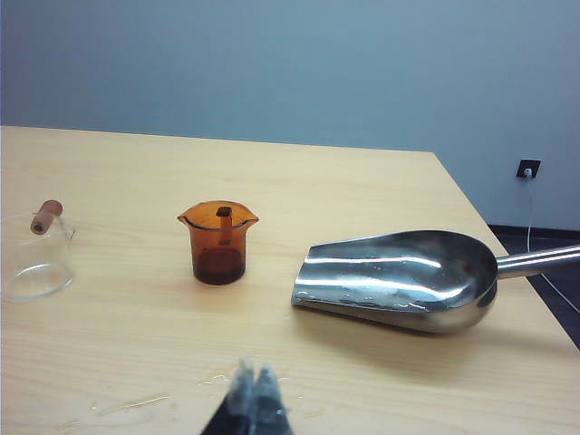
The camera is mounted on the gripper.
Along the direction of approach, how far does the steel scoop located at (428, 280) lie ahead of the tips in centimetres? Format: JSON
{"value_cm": 22}
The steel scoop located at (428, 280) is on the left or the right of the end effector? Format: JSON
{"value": "right"}
